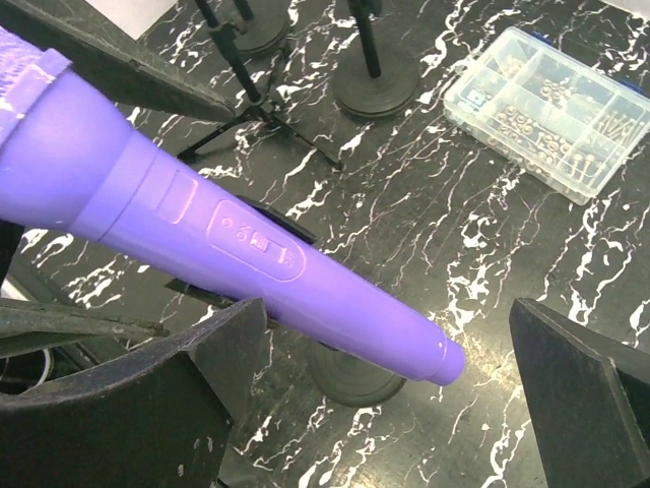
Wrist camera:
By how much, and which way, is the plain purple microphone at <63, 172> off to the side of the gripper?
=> 0.081 metres left.
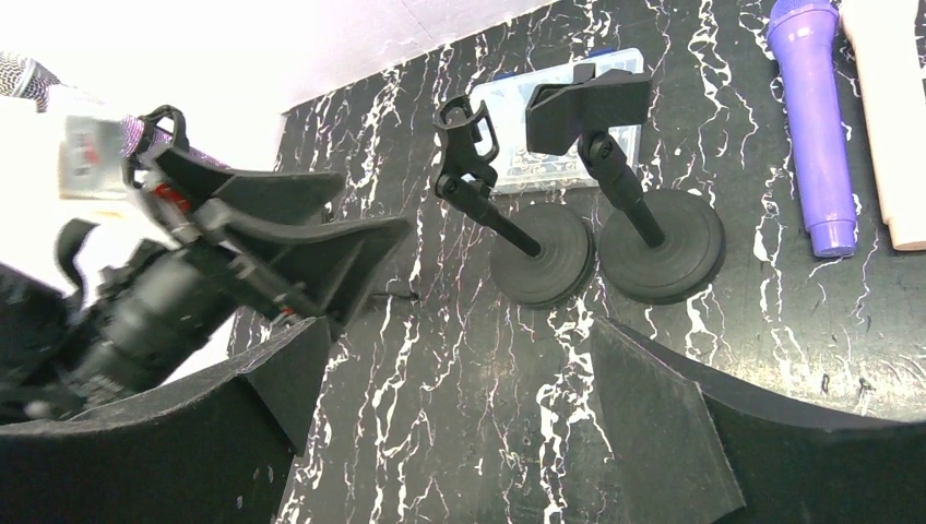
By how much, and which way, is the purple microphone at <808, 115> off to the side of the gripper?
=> 0.279 metres right.
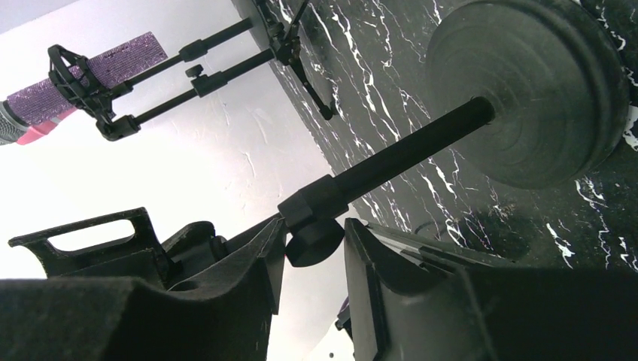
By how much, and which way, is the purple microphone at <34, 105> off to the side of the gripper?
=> 0.333 metres left.
